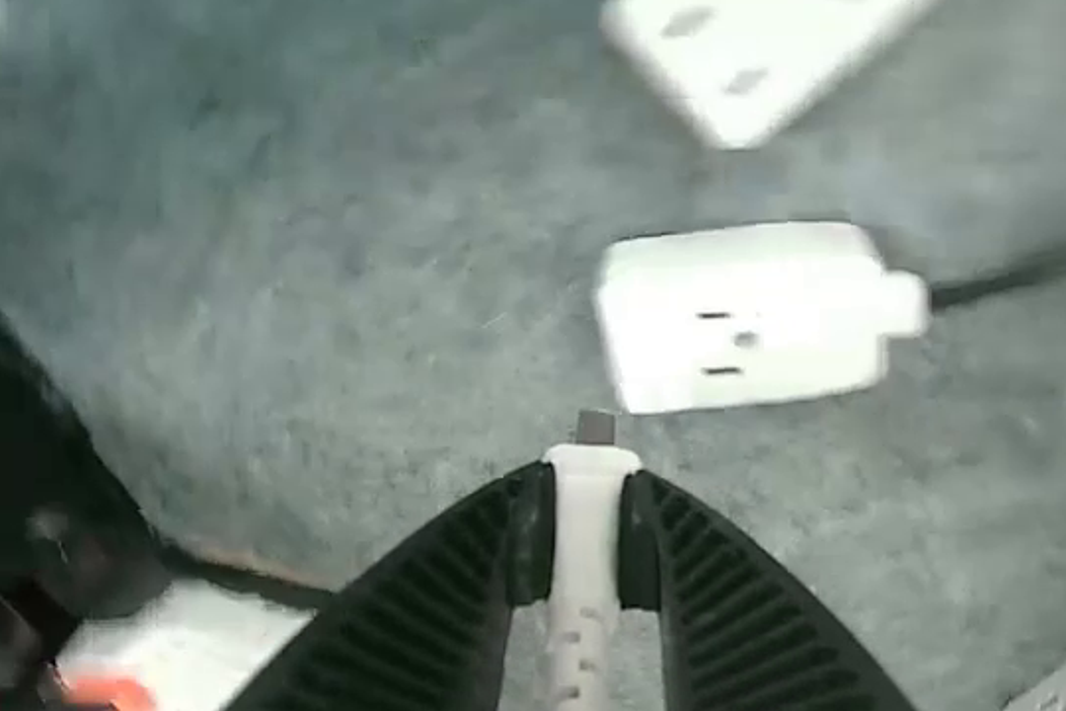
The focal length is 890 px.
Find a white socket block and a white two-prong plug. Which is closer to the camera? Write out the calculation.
White socket block: pixel (747, 318), depth ≈ 15.8 cm
White two-prong plug: pixel (587, 552), depth ≈ 12.8 cm
Depths: 12.8 < 15.8
Closer to the camera: white two-prong plug
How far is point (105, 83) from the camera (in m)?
0.166
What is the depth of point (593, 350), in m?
0.188
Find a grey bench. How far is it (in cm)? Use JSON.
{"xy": [297, 174], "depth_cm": 17.2}
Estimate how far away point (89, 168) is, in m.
0.175
